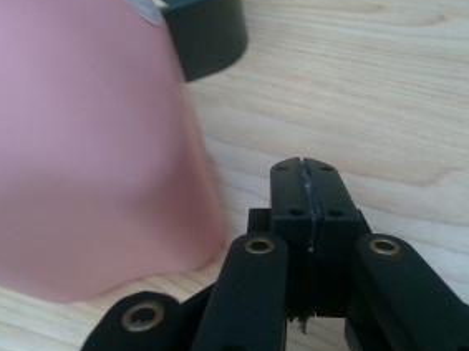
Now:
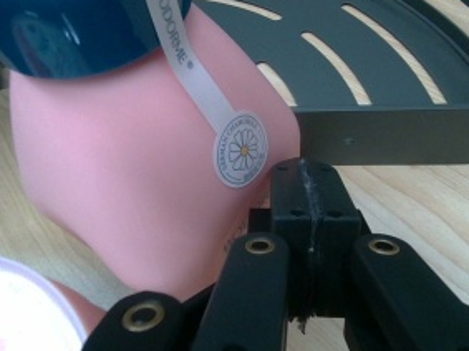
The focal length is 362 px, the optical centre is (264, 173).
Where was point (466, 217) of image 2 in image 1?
[215, 118]
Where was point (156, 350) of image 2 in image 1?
on the gripper
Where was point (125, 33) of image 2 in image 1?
moved
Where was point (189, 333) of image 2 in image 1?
on the gripper
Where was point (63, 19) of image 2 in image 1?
moved
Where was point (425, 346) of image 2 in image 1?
on the gripper
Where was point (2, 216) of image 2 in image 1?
out of view
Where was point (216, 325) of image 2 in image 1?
on the gripper
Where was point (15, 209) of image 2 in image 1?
out of view
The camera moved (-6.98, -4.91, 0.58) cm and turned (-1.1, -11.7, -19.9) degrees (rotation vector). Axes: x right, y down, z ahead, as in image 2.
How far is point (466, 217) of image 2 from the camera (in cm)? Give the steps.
Match in image 1: (215, 118)
Lens distortion: small
Without the rotation = (215, 118) rotated by (1.1, 11.7, 19.9) degrees = (311, 110)
Shift in x = 311 - 466 = -155 px
Pixels from centre = 311 - 264 = 47 px
Depth = (focal length × move right - pixels from centre × move ahead) / shift = (362 × (-6.98) - 47 × 0.58) / (-155) = (-2526.76 - 27.26) / (-155) = -2554.02 / (-155) = 16.5 cm
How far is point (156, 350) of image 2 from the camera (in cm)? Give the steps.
Match in image 1: it moves with the camera, so can't triangulate
Estimated depth ≈ 5.1 cm
